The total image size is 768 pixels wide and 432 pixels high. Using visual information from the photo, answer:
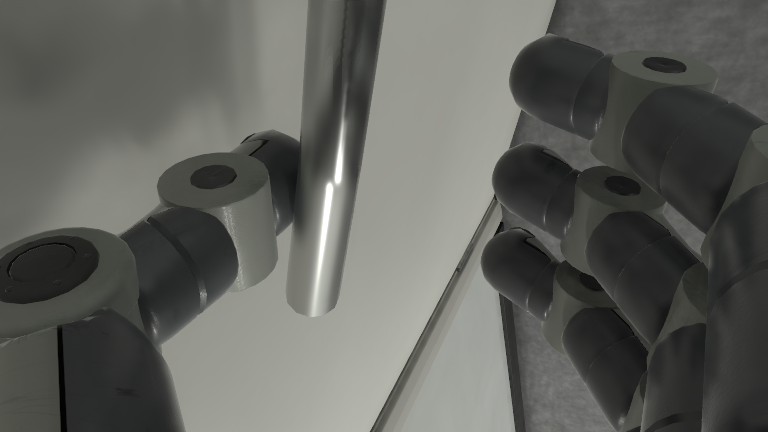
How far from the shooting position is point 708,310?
0.073 m

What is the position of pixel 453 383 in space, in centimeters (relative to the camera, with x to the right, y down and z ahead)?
(14.0, 33.7, 110.2)

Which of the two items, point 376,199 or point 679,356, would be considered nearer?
point 679,356

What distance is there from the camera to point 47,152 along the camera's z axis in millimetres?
127

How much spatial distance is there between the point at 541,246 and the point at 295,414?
0.953ft

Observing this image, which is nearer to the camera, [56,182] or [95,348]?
[95,348]

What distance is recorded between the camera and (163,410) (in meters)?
0.083

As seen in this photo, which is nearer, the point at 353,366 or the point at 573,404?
the point at 353,366

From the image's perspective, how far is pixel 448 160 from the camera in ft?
1.960

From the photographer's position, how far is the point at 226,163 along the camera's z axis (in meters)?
0.135

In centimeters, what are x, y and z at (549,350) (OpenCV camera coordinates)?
(45.4, 36.9, 150.1)

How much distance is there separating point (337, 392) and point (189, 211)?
0.416 m

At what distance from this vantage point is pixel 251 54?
7.37 inches

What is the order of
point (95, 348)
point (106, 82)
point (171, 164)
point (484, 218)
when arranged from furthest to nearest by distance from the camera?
point (484, 218) → point (171, 164) → point (106, 82) → point (95, 348)

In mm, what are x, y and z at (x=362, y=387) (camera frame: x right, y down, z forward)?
(-24, 191, 610)

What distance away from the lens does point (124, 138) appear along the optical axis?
0.147m

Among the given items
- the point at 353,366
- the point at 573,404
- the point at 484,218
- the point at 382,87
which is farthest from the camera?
the point at 573,404

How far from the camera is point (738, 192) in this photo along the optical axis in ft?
0.289

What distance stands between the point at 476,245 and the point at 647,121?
3.542ft

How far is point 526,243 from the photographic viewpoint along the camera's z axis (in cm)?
16.5

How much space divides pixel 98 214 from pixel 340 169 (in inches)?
2.84

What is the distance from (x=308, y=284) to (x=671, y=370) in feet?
0.310

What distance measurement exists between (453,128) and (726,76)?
71.2 centimetres
